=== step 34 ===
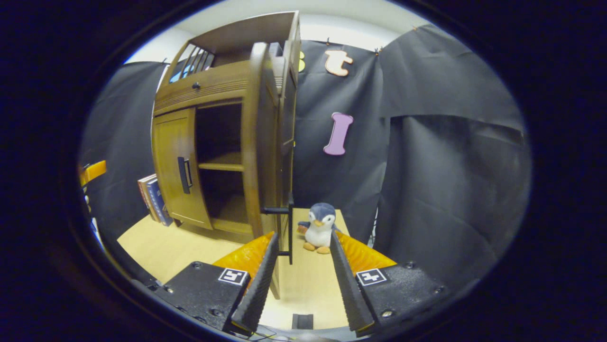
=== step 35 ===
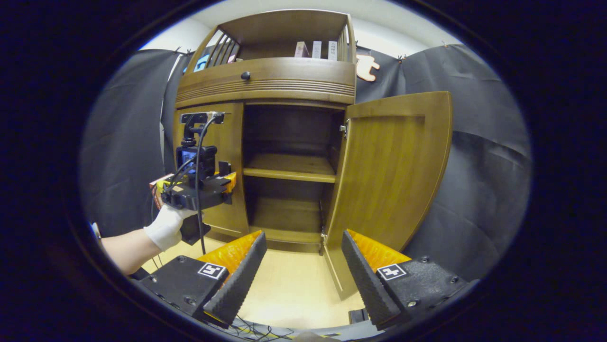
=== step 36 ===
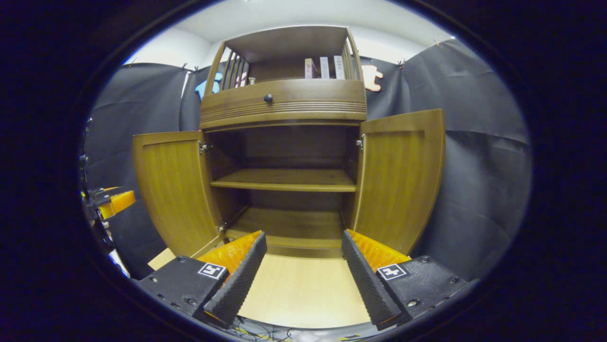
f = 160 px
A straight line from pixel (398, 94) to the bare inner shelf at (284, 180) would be 113.9 centimetres long.
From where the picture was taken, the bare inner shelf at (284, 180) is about 54.3 centimetres away.
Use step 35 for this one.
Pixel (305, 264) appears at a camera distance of 50.0 centimetres.
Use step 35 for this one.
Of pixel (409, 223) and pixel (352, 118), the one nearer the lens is pixel (409, 223).
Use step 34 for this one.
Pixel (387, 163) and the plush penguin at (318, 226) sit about 68.7 centimetres from each other.
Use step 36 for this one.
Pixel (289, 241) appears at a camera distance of 56.5 centimetres.
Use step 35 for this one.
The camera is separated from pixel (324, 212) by 63.3 centimetres.
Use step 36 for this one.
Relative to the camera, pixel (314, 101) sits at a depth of 39.5 centimetres.
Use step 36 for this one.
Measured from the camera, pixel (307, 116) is 40.6 centimetres away.
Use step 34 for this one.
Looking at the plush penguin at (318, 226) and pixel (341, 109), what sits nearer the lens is the plush penguin at (318, 226).
